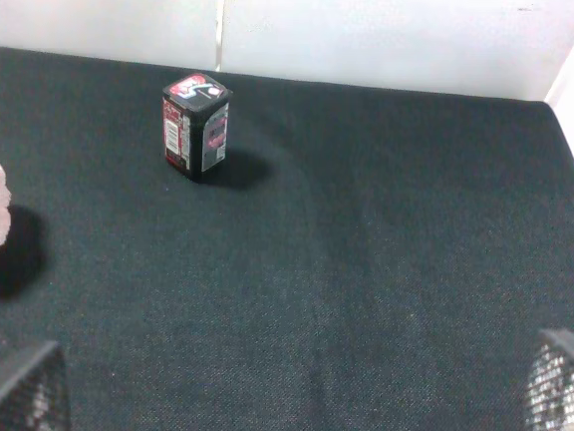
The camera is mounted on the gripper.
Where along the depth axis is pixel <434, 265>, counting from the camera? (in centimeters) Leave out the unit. 50.5
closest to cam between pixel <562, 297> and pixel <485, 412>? pixel <485, 412>
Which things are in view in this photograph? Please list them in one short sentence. In view are a small packaged container, a dark fabric-like surface, pale walls, part of a pale object at the left edge, and two gripper fingertips.
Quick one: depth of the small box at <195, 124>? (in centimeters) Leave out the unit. 48.8
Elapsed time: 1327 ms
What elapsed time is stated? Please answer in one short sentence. The stated elapsed time is 1327 ms.
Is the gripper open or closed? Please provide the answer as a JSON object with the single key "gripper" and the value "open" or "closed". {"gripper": "open"}
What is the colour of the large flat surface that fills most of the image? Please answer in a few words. Very dark grey or black.
